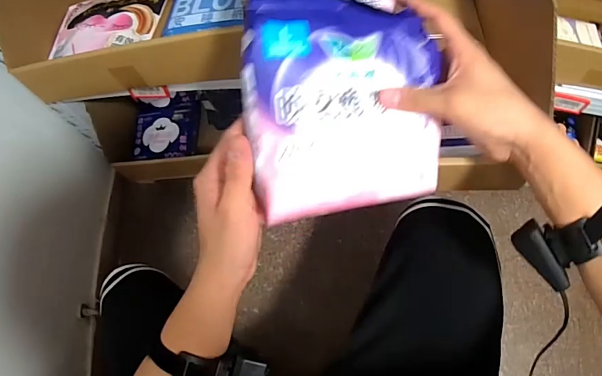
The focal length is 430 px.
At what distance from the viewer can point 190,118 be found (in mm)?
916

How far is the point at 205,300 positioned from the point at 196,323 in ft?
0.082

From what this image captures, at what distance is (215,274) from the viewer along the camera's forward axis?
13.35 inches

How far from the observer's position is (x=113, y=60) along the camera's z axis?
0.539 meters

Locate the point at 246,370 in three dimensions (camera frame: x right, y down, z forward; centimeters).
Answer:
(-5.2, 16.4, 36.1)

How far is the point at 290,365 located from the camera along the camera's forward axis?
2.821ft

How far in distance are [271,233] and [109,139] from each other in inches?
17.31

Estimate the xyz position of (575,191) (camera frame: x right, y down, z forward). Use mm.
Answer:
(213, -3, 285)

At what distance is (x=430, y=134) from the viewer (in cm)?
35.1

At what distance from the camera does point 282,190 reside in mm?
343

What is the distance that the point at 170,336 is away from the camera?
349 millimetres

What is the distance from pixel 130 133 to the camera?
3.044 ft

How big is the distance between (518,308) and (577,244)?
72.0 centimetres

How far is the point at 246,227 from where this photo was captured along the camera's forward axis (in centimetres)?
33.5

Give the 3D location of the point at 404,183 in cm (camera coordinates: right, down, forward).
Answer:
(8.8, -0.4, 35.9)

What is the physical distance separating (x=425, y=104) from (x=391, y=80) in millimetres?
34
